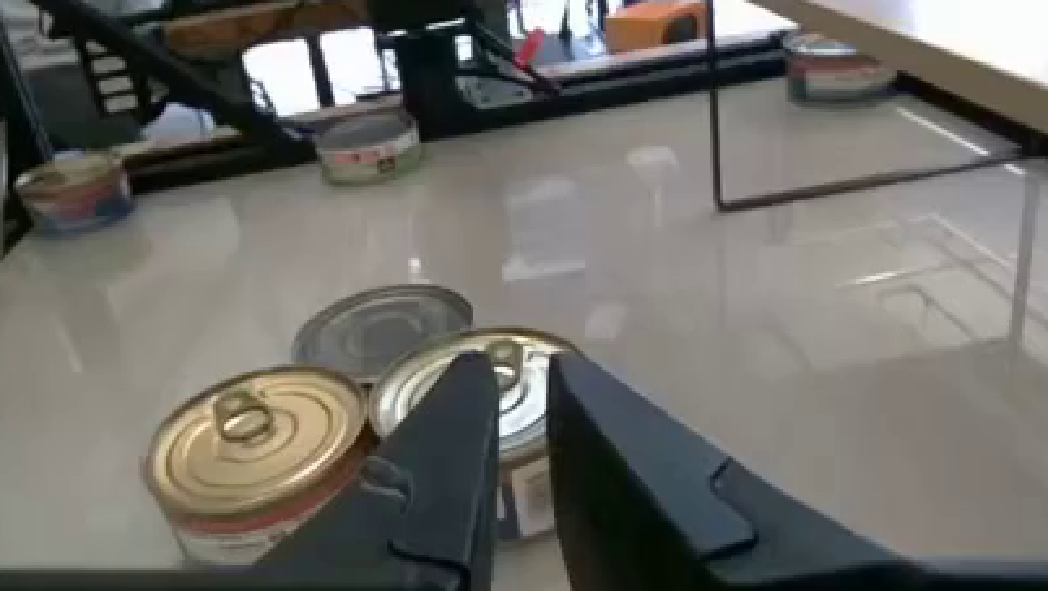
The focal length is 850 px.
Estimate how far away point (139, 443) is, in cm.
39.9
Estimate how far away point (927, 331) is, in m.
0.368
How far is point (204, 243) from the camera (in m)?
0.598
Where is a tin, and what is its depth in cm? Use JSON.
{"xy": [388, 321], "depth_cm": 45.6}
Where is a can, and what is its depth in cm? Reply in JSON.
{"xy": [261, 449], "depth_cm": 30.9}
